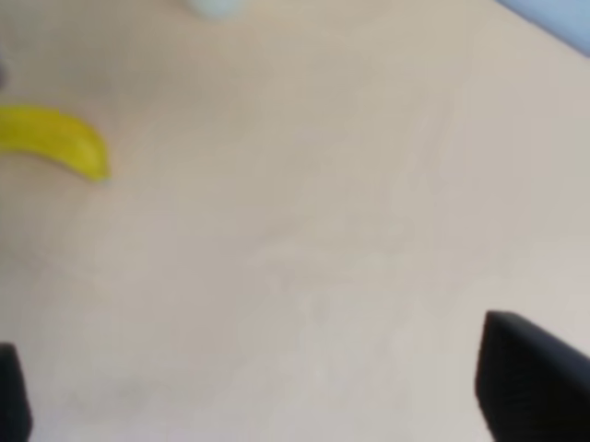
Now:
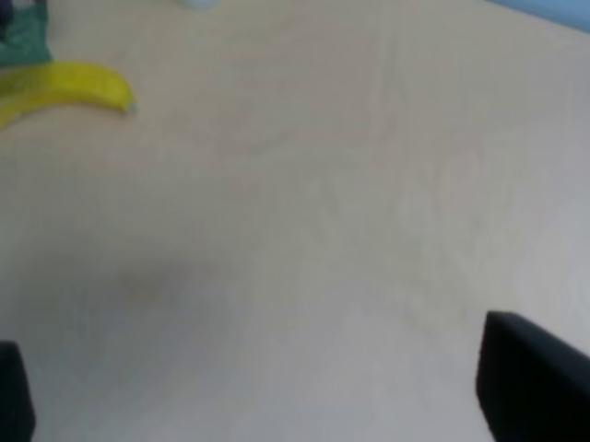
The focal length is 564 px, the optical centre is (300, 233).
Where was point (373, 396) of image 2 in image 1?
out of view
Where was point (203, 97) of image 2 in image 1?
[196, 169]
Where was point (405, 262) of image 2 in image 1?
[390, 417]
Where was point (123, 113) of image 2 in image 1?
[99, 182]
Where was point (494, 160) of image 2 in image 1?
[518, 300]
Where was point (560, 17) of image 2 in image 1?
out of view
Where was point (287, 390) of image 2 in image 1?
out of view
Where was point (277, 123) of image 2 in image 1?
[278, 218]
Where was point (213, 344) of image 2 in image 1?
out of view
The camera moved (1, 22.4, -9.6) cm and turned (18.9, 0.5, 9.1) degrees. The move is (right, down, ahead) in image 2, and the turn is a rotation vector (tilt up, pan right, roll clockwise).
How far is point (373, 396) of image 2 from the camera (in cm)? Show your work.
Match in image 1: out of view, so can't triangulate
Estimated depth ≈ 39.6 cm
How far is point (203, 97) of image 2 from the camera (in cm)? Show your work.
Match in image 1: (196, 169)
Lens distortion: small
With the camera's turn undone = (196, 169) rotated by (-18.9, -0.5, -9.1) degrees = (195, 375)
Disparity in y = 375 - 97 = 278 px
Pixels from centre = 375 - 233 = 142 px
Depth = (focal length * move down - pixels from centre * move ahead) / disparity = (564 * 22.4 - 142 * (-9.6)) / 278 = (12633.6 - (-1363.2)) / 278 = 13996.8 / 278 = 50.3 cm
